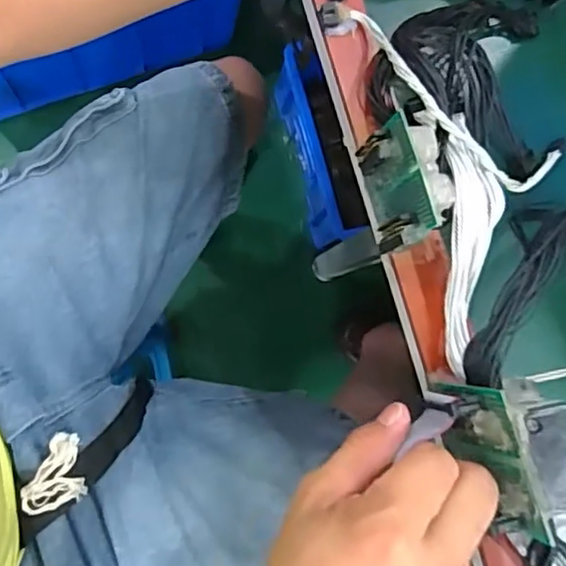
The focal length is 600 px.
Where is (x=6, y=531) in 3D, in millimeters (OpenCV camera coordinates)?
(-183, 161, 403)

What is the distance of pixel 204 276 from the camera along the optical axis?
1.11 m

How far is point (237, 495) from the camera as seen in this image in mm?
551

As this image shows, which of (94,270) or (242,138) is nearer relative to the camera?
(94,270)

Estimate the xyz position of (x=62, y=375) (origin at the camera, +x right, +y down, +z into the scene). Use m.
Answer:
(-0.179, 0.074, 0.482)

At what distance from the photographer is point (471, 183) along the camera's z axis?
35.1cm

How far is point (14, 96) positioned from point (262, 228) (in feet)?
1.80

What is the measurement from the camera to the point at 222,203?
0.62m

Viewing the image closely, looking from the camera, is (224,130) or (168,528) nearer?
(168,528)

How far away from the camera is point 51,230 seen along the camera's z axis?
48.4 centimetres

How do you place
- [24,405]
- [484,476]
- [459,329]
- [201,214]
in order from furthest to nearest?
1. [201,214]
2. [24,405]
3. [459,329]
4. [484,476]

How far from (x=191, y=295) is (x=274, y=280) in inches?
6.24

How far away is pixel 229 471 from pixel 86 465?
155mm

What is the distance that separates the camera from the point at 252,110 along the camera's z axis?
1.970 ft

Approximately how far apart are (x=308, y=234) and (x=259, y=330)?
0.20 metres

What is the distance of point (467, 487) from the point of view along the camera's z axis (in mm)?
306

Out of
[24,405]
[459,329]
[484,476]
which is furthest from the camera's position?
[24,405]

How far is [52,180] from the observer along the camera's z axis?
494 millimetres

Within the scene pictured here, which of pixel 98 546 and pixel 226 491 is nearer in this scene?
pixel 98 546

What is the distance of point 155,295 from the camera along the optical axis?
0.62 m

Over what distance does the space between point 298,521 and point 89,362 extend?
25.9 cm

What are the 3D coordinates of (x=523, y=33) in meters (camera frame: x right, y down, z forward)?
(0.157, -0.167, 0.409)
